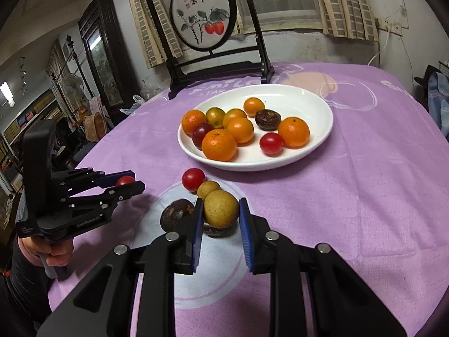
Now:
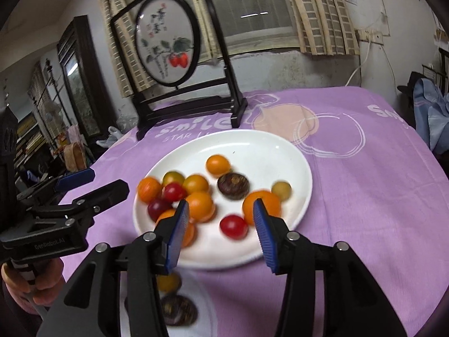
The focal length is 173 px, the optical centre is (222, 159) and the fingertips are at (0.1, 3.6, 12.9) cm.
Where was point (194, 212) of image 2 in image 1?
[236, 133]
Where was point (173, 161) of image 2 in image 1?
[213, 103]
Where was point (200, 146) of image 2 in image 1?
[236, 95]
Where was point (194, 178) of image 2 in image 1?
[235, 111]
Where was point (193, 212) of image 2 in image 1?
[235, 133]
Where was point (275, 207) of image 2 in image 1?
[304, 132]
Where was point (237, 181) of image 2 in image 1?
[273, 114]
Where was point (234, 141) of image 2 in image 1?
[266, 93]
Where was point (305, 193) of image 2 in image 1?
[327, 127]
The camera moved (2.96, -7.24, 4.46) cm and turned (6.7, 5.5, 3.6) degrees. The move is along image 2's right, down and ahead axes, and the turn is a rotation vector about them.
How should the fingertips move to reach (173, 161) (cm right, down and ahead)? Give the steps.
Match in image 1: (213, 103)
Lens distortion: small
With the camera's turn undone = (213, 103) rotated by (-6.7, -5.5, -3.6) degrees = (194, 125)
Shift in y = 125 - 161 = -36 px
Pixels from centre = 125 - 159 = -34 px
Depth = (focal length × move down - pixels from centre × move ahead) / shift = (173 × (-7.24) - (-34) × 4.46) / (-36) = (-1252.52 - (-151.64)) / (-36) = -1100.88 / (-36) = 30.6 cm
Right of the camera = (x - centre x) × depth / focal length = (173 - 222) × 30.6 / 173 = -8.7 cm
Down from the camera = (y - centre y) × depth / focal length = (161 - 159) × 30.6 / 173 = 0.4 cm
From the fingertips = (right, down, depth) - fingertips = (-8.7, 0.4, 30.6) - (0.1, 3.6, 12.9) = (-8.8, -3.2, 17.7) cm
Would closing now pinch that exact spot? no
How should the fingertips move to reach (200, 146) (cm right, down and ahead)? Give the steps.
Match in image 1: (236, 95)
Lens distortion: too large to triangulate
Estimated depth ≈ 33.3 cm
Right of the camera = (x - centre x) × depth / focal length = (200 - 222) × 33.3 / 173 = -4.2 cm
Down from the camera = (y - centre y) × depth / focal length = (146 - 159) × 33.3 / 173 = -2.5 cm
From the fingertips = (right, down, depth) - fingertips = (-4.2, -2.5, 33.3) - (0.1, 3.6, 12.9) = (-4.3, -6.1, 20.4) cm
Would closing now pinch that exact spot? no
